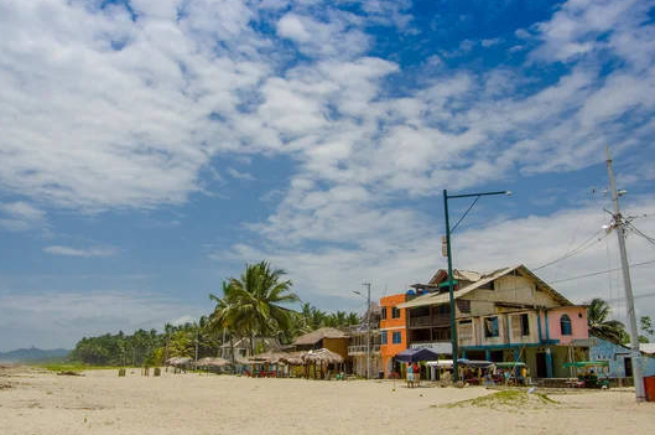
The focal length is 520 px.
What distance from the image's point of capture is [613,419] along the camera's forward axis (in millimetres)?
12882

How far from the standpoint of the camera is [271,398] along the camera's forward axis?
2215cm

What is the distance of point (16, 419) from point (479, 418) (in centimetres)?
1154

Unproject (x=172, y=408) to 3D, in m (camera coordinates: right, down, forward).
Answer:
(-5.22, 6.45, 17.37)

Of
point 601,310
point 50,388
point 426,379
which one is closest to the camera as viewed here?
point 50,388

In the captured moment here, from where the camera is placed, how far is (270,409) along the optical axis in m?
17.2

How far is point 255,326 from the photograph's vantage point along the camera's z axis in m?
48.8

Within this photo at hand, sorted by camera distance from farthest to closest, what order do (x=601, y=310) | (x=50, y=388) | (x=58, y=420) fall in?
(x=601, y=310)
(x=50, y=388)
(x=58, y=420)

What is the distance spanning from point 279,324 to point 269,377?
582cm

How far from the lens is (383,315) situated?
149ft

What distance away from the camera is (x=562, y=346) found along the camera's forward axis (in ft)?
111

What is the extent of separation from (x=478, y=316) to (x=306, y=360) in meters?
12.8

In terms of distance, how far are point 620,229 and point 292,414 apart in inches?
510

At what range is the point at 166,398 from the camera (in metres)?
22.0

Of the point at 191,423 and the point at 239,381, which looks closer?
the point at 191,423

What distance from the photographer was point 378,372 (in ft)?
144

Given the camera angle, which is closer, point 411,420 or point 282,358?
point 411,420

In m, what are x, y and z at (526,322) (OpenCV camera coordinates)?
(12.62, 6.71, 33.29)

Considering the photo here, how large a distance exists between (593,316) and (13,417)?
52.1m

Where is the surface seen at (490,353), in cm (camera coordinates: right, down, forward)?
(1157, 969, 3710)

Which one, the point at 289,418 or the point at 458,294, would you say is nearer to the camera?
the point at 289,418

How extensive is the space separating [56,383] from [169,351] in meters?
47.6

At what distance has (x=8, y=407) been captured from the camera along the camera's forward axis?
51.7 feet
